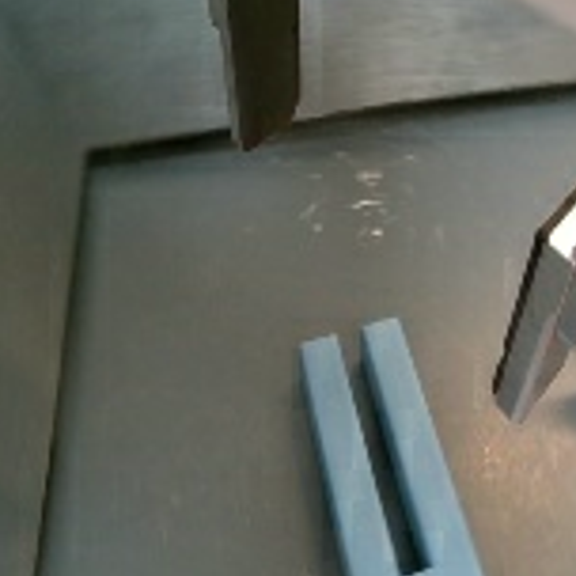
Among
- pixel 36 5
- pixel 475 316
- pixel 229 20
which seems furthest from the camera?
pixel 36 5

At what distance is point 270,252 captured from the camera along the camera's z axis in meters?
0.271

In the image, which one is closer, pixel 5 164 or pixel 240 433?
pixel 240 433

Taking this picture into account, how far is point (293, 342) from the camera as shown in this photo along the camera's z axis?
243mm

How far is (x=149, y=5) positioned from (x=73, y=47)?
0.039 meters

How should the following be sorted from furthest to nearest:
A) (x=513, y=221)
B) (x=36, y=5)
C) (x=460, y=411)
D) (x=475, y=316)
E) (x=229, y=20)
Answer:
(x=36, y=5)
(x=513, y=221)
(x=475, y=316)
(x=460, y=411)
(x=229, y=20)

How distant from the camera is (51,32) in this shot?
29.7cm

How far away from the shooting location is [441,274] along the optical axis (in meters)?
0.257

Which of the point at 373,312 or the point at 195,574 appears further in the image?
the point at 373,312

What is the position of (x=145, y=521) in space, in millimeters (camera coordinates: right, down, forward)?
(-49, 61, 207)

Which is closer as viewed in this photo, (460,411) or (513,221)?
(460,411)

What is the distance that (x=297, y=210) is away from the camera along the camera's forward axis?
28.3 cm

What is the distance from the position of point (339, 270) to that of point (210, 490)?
93 mm

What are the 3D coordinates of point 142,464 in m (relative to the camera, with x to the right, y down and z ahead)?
(-0.053, 0.049, 0.219)

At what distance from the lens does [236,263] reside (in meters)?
0.268

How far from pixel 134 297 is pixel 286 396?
78mm

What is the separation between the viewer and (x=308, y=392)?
0.212 metres

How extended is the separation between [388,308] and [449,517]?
0.271 feet

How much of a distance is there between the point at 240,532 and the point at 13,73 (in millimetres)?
191

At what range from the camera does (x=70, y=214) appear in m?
0.274

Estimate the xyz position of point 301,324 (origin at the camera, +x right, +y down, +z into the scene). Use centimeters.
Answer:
(0.6, 1.1, 24.8)

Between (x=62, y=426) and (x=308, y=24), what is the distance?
0.595 ft

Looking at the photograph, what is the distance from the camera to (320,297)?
0.255 m
